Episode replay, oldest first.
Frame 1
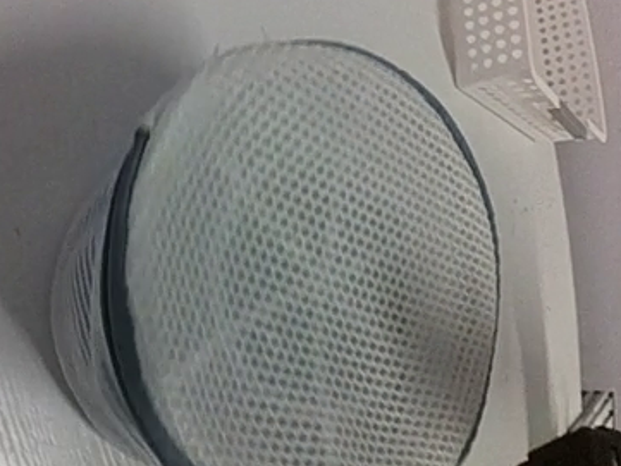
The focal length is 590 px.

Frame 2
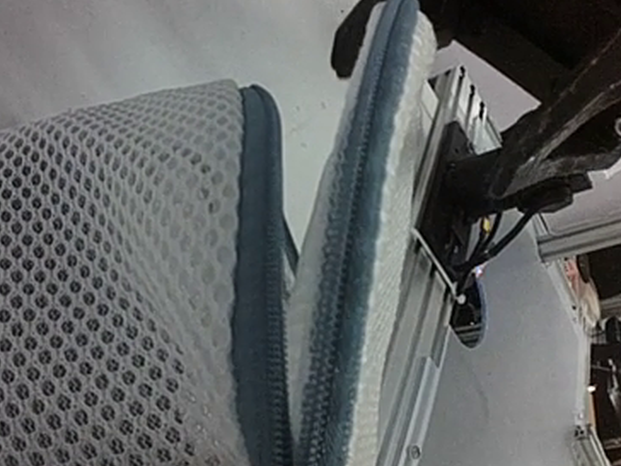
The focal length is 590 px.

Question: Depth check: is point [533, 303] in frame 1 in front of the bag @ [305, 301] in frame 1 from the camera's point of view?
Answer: No.

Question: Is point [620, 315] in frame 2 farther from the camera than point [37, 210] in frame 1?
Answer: Yes.

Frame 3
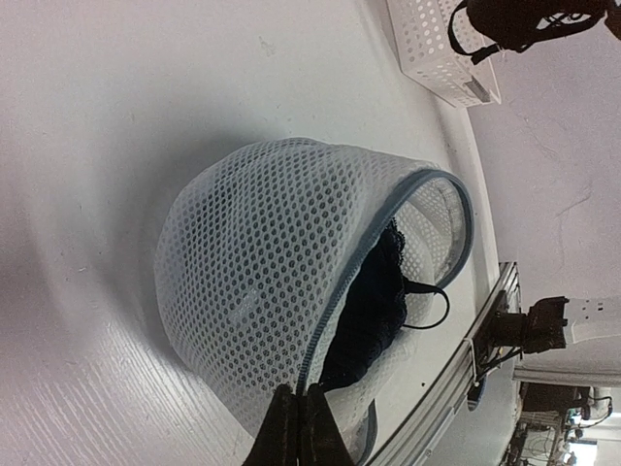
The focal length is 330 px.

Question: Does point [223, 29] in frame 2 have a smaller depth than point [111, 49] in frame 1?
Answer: No.

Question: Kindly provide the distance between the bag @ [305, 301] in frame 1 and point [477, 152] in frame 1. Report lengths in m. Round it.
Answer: 0.41 metres.

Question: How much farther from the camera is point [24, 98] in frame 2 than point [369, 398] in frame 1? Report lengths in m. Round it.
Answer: 0.07 metres.

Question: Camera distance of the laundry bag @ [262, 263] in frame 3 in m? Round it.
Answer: 0.11 metres.

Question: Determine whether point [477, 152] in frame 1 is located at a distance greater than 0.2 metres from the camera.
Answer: Yes.

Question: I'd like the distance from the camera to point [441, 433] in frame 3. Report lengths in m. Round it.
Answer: 0.38 metres.

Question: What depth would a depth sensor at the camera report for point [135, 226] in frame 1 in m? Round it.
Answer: 0.13 metres.

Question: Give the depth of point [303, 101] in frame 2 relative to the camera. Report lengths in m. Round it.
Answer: 0.44 metres.

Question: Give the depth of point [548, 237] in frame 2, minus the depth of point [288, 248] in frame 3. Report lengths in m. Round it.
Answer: 0.70 metres.

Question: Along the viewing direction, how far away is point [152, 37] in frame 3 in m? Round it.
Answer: 0.19 metres.

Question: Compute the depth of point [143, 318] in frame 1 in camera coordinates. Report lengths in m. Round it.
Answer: 0.13 metres.

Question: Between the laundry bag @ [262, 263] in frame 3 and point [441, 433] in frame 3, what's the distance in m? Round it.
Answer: 0.44 metres.

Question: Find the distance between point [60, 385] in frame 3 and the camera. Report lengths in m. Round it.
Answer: 0.14 metres.

